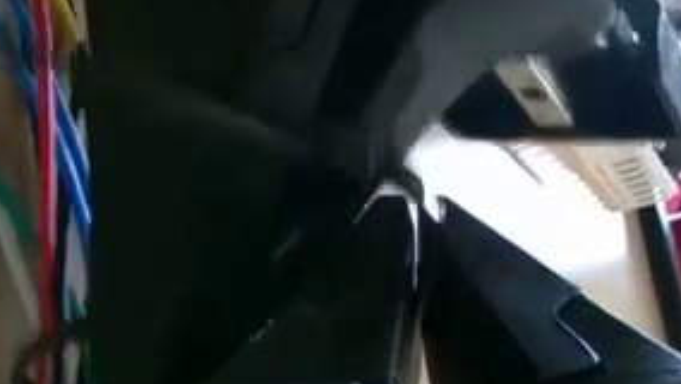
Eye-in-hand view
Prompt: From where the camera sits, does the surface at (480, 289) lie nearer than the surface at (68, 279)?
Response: yep

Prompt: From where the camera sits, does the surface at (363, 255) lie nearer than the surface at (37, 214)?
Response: yep

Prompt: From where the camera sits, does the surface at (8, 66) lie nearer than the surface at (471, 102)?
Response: yep

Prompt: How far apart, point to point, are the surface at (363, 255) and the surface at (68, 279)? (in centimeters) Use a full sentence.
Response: The real-world distance between the surface at (363, 255) and the surface at (68, 279) is approximately 8.4 cm.

